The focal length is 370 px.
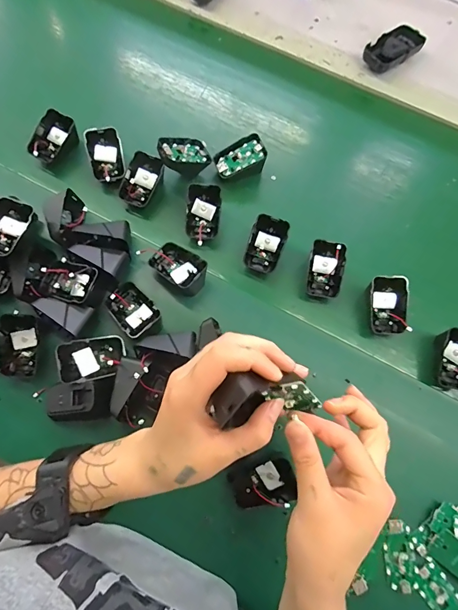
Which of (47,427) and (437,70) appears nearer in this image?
(47,427)

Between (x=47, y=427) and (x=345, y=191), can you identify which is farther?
(x=345, y=191)

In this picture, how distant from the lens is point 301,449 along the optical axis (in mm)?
253

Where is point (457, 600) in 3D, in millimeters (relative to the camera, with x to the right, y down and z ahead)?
(228, 295, 366)

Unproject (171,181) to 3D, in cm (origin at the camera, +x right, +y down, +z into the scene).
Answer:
(-8.2, -17.6, 52.0)

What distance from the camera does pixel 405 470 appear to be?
0.409 m

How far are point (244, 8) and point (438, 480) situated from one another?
76.6cm

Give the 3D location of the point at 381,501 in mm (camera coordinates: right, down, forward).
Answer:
(101, 130, 243)

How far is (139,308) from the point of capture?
43.7cm

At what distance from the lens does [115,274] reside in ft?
1.375

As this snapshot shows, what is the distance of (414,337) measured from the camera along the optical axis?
464 millimetres

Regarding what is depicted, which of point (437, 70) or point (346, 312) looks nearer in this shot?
point (346, 312)

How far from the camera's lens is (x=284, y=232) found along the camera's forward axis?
460 mm

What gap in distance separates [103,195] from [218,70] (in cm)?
29.2

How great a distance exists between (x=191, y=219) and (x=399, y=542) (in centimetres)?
43.1

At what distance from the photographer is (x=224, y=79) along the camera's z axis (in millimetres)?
590

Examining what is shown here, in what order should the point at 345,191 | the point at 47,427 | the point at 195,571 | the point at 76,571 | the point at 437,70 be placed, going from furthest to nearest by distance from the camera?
the point at 437,70
the point at 345,191
the point at 47,427
the point at 195,571
the point at 76,571

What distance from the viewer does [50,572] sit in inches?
9.08

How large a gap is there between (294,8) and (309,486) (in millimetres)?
753

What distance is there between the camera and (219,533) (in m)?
0.381

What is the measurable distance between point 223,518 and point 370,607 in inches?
6.52

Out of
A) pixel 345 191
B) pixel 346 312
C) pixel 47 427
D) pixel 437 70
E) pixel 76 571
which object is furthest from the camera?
pixel 437 70

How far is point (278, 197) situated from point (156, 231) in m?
0.181
